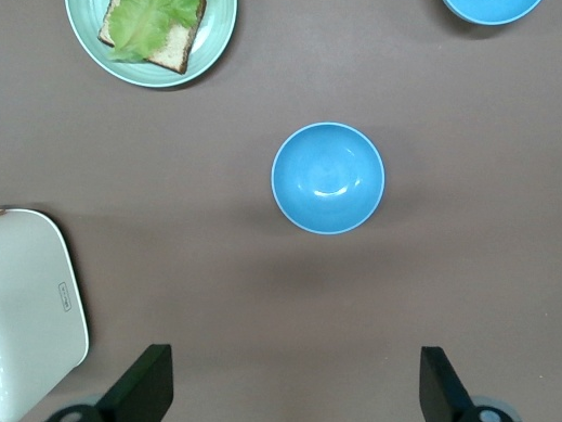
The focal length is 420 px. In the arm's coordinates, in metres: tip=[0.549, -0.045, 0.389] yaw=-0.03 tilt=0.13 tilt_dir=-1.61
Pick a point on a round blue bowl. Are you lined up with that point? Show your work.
Round blue bowl: pixel (327, 173)
Spot straight below the gripper: (317, 181)
Gap right in the image ≈ 0.014 m
Gap up in the image ≈ 0.010 m
Image right, in the arm's axes = (cos(yaw), sin(yaw)) = (cos(-0.03), sin(-0.03)) = (1.000, -0.030)
Image up, in the arm's axes = (-sin(yaw), cos(yaw)) = (0.030, 1.000)
Move = gap right × image right + gap up × image up = 0.014 × (1.000, -0.030) + 0.010 × (0.030, 1.000) = (0.014, 0.010) m
New position = tip + move = (0.549, -0.045) + (0.014, 0.010) = (0.563, -0.035) m
Distance to move = √(0.014² + 0.010²) = 0.017 m
Lined up (within 0.02 m)? 0.017 < 0.02, so yes
